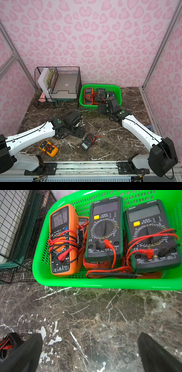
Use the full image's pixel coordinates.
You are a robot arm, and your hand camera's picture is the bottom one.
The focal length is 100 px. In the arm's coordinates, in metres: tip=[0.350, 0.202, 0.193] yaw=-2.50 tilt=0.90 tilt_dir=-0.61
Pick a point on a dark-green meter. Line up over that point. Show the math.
Dark-green meter: at (104, 229)
Spot straight below the gripper: (116, 330)
Error right in the image ≈ 0.004 m
Error up in the image ≈ 0.196 m
Image right, in the arm's axes = (cos(yaw), sin(yaw)) = (cos(-2.50), sin(-2.50)) = (-0.801, -0.598)
Image up, in the arm's axes = (-sin(yaw), cos(yaw)) = (0.598, -0.801)
Move = error right × image right + error up × image up = 0.004 × (-0.801, -0.598) + 0.196 × (0.598, -0.801) = (0.114, -0.159) m
Target = tip + move = (0.350, 0.202) + (0.114, -0.159) = (0.464, 0.043) m
Distance to move = √(0.114² + (-0.159)²) = 0.196 m
Lined up before the move (within 0.02 m)? 0.196 ≥ 0.02, so no
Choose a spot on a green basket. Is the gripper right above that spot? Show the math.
Green basket: at (102, 284)
Spot straight below the gripper: (116, 330)
Error right in the image ≈ -0.006 m
Error up in the image ≈ 0.078 m
Image right, in the arm's axes = (cos(yaw), sin(yaw)) = (cos(-2.50), sin(-2.50)) = (-0.801, -0.598)
Image up, in the arm's axes = (-sin(yaw), cos(yaw)) = (0.598, -0.801)
Move = error right × image right + error up × image up = -0.006 × (-0.801, -0.598) + 0.078 × (0.598, -0.801) = (0.051, -0.059) m
Target = tip + move = (0.350, 0.202) + (0.051, -0.059) = (0.401, 0.143) m
Distance to move = √(0.051² + (-0.059)²) = 0.078 m
Lined up (within 0.02 m)? 0.078 ≥ 0.02, so no
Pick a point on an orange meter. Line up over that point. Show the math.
Orange meter: at (63, 240)
Spot straight below the gripper: (116, 330)
Error right in the image ≈ -0.094 m
Error up in the image ≈ 0.187 m
Image right, in the arm's axes = (cos(yaw), sin(yaw)) = (cos(-2.50), sin(-2.50)) = (-0.801, -0.598)
Image up, in the arm's axes = (-sin(yaw), cos(yaw)) = (0.598, -0.801)
Move = error right × image right + error up × image up = -0.094 × (-0.801, -0.598) + 0.187 × (0.598, -0.801) = (0.187, -0.094) m
Target = tip + move = (0.350, 0.202) + (0.187, -0.094) = (0.537, 0.108) m
Distance to move = √(0.187² + (-0.094)²) = 0.209 m
Lined up before the move (within 0.02 m)? 0.209 ≥ 0.02, so no
